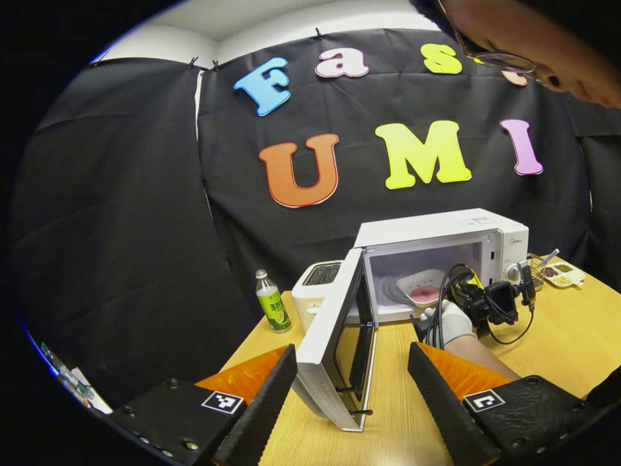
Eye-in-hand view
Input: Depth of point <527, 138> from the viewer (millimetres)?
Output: 559
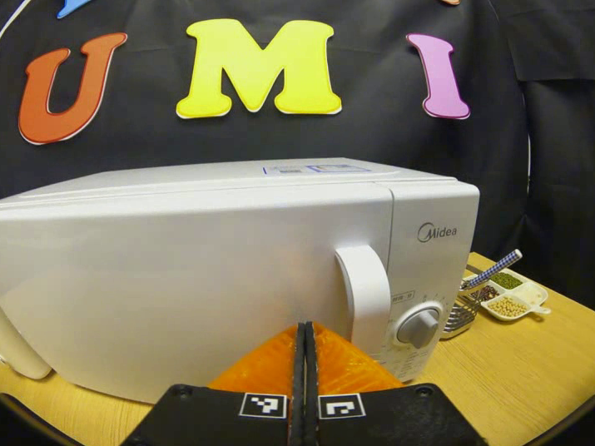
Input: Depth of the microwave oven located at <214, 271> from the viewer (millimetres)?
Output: 121
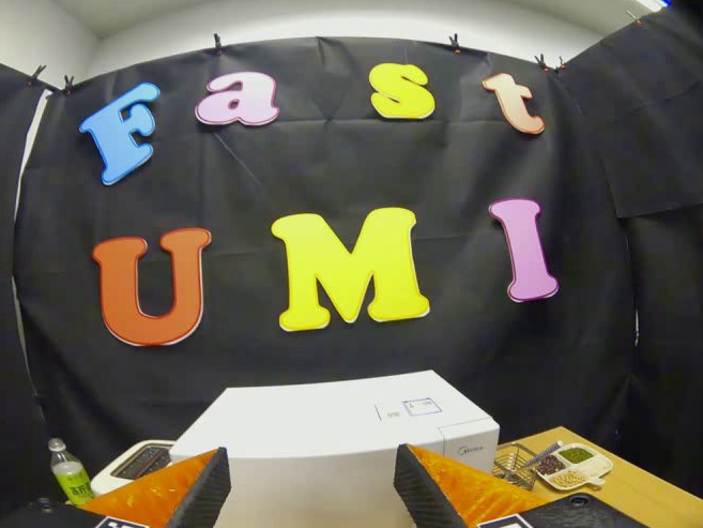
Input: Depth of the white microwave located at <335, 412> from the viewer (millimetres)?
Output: 411
